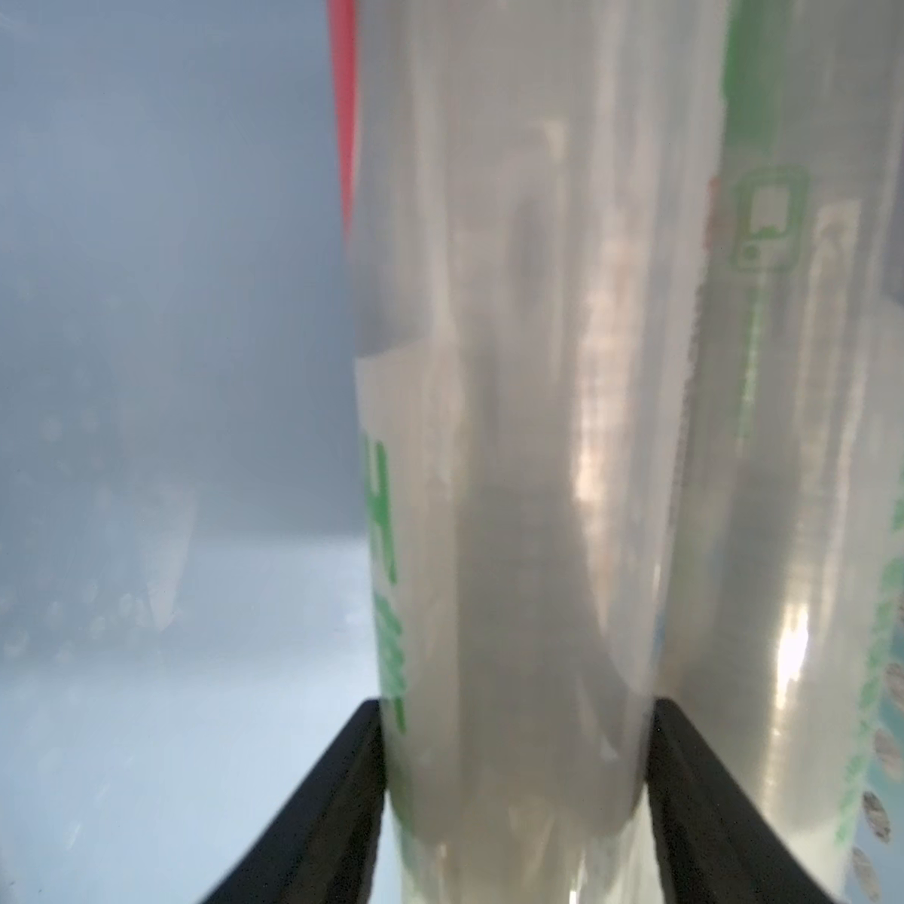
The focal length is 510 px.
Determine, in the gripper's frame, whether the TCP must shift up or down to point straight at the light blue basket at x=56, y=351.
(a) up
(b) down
a
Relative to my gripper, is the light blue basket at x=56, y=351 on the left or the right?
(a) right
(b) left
b
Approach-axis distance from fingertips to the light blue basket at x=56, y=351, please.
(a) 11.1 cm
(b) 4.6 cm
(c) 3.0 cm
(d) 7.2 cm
b
